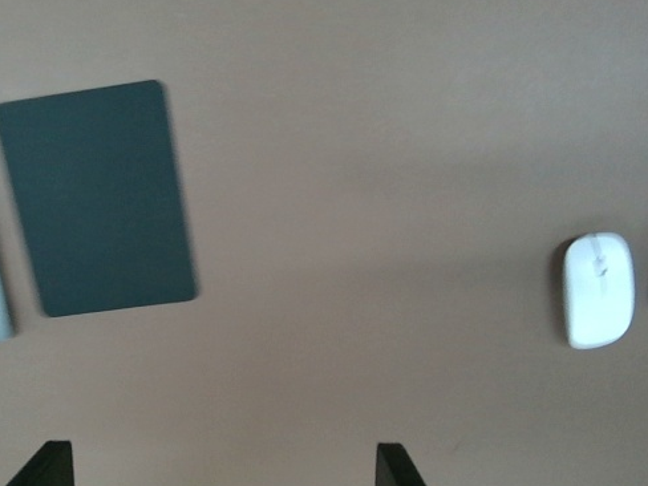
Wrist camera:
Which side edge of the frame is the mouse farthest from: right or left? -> left
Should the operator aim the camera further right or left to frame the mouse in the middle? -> right
